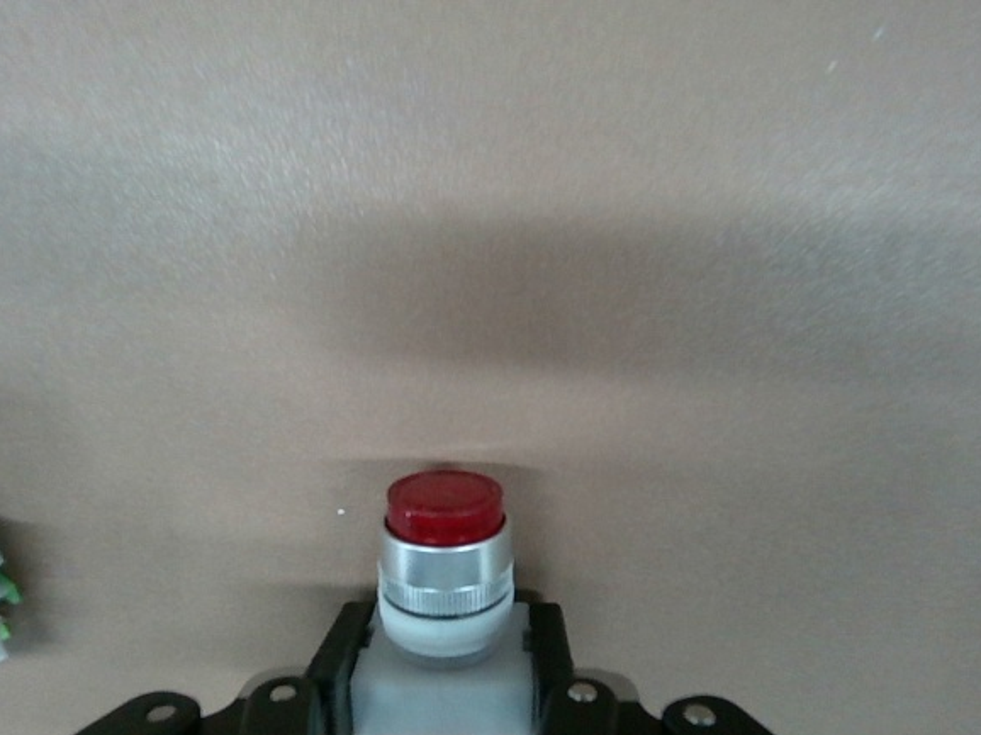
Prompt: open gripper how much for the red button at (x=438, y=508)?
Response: approx. 22mm

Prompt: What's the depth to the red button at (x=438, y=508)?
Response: approx. 125mm

